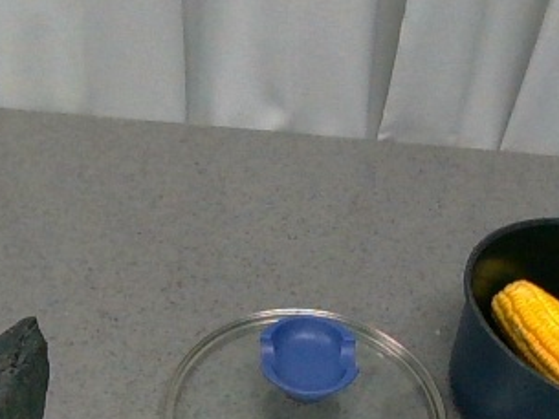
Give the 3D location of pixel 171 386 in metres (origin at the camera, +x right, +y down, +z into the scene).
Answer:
(-0.067, 0.110, 0.452)

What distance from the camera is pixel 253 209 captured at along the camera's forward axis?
24.84 inches

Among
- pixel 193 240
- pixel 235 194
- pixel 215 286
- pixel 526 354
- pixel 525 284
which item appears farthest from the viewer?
pixel 235 194

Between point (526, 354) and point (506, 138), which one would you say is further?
point (506, 138)

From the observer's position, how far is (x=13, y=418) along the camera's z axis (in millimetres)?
87

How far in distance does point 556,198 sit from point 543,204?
1.7 centimetres

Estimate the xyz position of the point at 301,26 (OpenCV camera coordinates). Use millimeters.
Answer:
(21, -171, 686)

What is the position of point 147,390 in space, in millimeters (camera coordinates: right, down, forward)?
(-82, 113, 454)

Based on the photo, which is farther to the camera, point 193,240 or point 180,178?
point 180,178

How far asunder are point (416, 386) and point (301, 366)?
0.302 feet

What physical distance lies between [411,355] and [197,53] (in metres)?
0.388

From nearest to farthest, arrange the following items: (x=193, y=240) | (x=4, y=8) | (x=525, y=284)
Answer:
1. (x=525, y=284)
2. (x=193, y=240)
3. (x=4, y=8)

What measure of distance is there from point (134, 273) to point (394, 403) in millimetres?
217

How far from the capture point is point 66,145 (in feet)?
2.318

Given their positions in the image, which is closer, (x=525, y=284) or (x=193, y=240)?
(x=525, y=284)

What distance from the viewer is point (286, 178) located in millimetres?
677

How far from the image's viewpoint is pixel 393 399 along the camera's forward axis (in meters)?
0.458

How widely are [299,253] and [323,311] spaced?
6.9cm

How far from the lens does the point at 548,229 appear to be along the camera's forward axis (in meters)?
0.481

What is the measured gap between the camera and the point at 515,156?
2.418 feet

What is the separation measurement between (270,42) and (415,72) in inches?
5.55

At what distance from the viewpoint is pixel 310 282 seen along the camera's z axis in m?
0.554

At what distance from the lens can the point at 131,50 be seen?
0.715 metres
